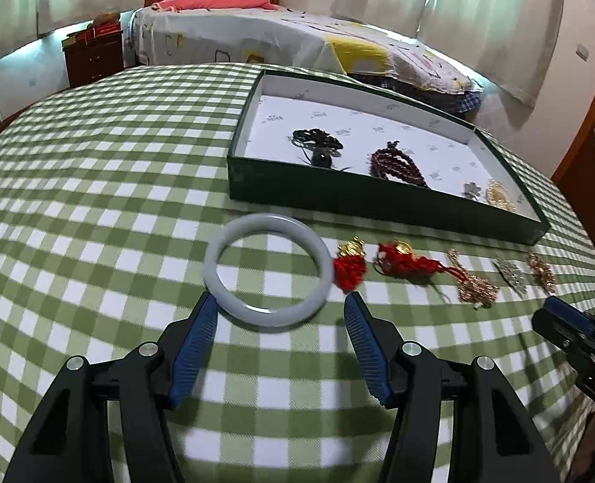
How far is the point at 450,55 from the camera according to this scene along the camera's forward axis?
3.757 ft

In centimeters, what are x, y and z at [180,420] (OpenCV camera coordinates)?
(-4.8, 7.7, 8.6)

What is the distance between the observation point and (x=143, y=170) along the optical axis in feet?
0.574

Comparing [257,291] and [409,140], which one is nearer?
[257,291]

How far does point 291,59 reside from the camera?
0.498 meters

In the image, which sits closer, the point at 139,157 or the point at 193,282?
the point at 193,282

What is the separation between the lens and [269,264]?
0.146m

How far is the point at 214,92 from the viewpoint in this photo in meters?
0.288

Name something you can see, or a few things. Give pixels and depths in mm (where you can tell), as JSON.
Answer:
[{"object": "maroon bead strand", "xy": [397, 165]}, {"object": "wooden nightstand", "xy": [94, 57], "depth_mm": 1070}, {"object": "pale jade bangle", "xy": [267, 270]}, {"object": "green tray", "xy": [384, 208], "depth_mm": 176}]

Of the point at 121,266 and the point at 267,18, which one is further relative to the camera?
the point at 267,18

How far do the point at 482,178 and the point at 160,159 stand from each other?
364mm

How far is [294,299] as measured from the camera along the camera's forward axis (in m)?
0.135

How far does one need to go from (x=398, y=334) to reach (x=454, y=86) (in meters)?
1.360

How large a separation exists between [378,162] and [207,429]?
23.0 centimetres

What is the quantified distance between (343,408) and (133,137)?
26.7 centimetres

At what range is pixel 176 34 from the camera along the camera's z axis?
80.0cm

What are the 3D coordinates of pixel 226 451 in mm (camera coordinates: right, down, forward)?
(-28, 88, 81)

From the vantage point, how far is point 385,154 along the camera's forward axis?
0.770 ft
